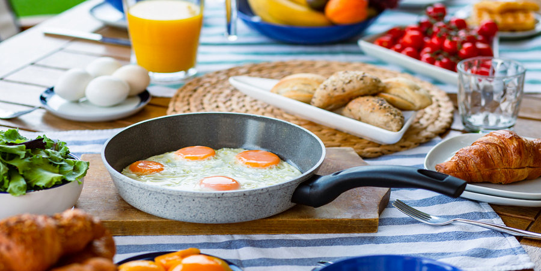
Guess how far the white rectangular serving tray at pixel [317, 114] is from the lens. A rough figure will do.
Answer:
95 centimetres.
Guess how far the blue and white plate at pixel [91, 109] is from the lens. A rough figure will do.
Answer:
98 centimetres.
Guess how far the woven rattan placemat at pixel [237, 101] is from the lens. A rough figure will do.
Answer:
105 centimetres.
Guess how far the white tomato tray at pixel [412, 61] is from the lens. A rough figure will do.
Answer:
114 centimetres.
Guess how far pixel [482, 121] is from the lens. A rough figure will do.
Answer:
96 centimetres.
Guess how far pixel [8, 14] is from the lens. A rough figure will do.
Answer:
148 centimetres.
